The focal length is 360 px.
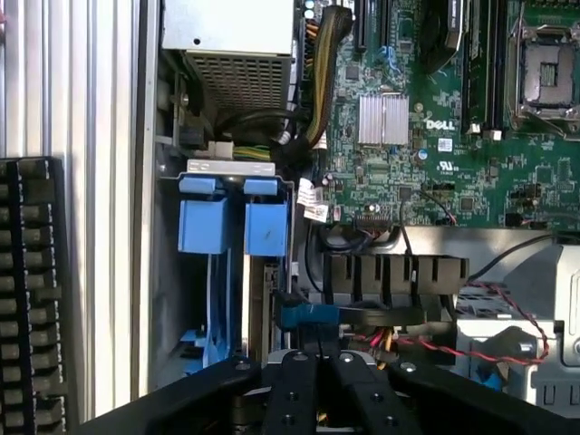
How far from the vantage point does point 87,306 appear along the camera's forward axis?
0.34 metres

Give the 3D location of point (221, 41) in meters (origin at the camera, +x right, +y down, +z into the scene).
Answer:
(-0.033, -0.087, 0.171)

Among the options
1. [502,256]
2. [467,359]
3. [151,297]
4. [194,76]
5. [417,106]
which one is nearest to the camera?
[151,297]

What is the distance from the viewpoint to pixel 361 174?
32.1cm

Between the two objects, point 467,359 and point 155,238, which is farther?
point 467,359

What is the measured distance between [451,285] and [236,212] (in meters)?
0.16

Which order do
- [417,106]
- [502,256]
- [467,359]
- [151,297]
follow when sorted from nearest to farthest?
[151,297]
[467,359]
[502,256]
[417,106]

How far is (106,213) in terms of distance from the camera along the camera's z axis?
0.34 metres

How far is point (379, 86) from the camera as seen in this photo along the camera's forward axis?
1.060 feet

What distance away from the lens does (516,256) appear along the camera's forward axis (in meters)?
0.33

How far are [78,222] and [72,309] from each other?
8.3 centimetres

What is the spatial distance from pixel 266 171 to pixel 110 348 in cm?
27.4

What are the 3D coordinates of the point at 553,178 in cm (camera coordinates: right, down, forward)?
(24.8, -4.0, 33.2)

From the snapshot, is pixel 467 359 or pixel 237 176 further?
pixel 467 359

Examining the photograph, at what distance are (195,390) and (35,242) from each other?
287 millimetres

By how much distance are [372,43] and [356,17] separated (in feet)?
0.09

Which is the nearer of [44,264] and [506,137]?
[44,264]

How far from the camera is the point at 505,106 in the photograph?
32.4 cm

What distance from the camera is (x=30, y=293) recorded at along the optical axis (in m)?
0.31

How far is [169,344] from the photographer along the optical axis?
0.707ft

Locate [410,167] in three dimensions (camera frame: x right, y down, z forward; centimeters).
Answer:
(11.0, -5.0, 32.6)

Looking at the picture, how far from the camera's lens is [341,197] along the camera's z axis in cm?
32.4

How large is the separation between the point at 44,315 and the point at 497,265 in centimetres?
40.6
